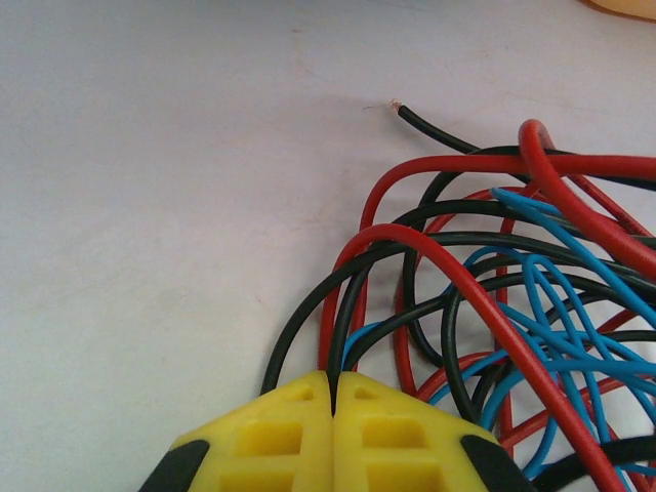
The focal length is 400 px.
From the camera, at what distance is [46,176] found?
8.7cm

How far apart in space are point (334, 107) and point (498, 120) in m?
0.061

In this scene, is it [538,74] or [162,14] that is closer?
[162,14]

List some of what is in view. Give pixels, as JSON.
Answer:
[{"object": "black strand", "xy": [335, 359]}]

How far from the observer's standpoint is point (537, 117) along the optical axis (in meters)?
0.146

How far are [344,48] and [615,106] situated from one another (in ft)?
0.396

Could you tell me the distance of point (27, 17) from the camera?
92mm

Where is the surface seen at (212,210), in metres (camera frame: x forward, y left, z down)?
(0.098, 0.028, -0.008)

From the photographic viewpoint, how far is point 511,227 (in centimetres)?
11.9

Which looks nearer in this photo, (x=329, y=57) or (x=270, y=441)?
(x=270, y=441)

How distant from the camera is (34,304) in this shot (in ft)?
0.266

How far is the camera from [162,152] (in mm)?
97

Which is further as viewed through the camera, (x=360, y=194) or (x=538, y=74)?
(x=538, y=74)

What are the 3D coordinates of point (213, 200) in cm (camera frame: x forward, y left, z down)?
(9.8, 2.8, -1.1)

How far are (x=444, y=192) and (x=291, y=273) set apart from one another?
5.5 centimetres

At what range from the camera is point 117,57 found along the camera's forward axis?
9.7cm

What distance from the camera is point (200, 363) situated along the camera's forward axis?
0.294 feet

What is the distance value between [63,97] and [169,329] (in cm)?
5.8
